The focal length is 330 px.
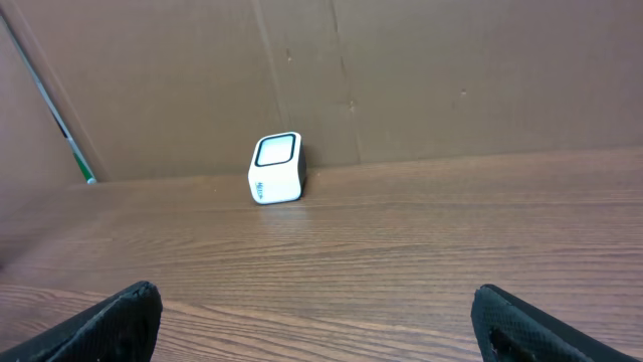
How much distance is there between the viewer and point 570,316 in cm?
27.2

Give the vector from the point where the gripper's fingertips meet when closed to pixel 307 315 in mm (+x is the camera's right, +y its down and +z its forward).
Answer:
(-11, 104, 239)

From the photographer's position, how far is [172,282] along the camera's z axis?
17.04 inches

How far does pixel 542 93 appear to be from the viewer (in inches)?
19.97

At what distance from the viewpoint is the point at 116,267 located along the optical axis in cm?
49.5

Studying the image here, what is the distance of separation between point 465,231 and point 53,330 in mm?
411

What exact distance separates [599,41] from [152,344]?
24.56 inches

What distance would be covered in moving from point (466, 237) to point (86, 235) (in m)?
0.67

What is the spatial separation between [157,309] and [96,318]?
2.6 cm

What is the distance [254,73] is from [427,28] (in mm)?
330

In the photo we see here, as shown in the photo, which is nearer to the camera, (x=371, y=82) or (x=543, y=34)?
(x=543, y=34)

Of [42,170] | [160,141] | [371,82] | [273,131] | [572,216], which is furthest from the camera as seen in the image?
[42,170]

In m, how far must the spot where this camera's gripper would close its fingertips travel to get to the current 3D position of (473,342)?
0.24

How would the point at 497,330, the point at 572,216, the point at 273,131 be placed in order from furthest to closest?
1. the point at 273,131
2. the point at 572,216
3. the point at 497,330

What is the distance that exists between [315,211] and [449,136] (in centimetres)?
27.9

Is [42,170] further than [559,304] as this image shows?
Yes

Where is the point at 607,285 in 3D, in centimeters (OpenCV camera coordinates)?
(26.1, 9.5, 29.2)

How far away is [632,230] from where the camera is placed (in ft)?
1.13

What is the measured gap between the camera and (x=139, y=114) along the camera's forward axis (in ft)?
2.64

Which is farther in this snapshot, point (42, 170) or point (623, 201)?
point (42, 170)

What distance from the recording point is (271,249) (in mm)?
452

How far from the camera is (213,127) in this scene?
743 millimetres

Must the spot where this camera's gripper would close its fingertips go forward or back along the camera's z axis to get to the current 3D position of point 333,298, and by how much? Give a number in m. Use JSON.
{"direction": "forward", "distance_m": 0.254}

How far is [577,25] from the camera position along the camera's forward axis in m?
0.46

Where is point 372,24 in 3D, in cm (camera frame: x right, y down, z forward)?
(8.9, -25.7, 53.7)

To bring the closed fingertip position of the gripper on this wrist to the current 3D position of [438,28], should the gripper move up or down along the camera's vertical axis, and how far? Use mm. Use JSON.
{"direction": "up", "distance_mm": 273}

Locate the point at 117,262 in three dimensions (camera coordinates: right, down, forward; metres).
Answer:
(-0.318, 0.131, 0.510)
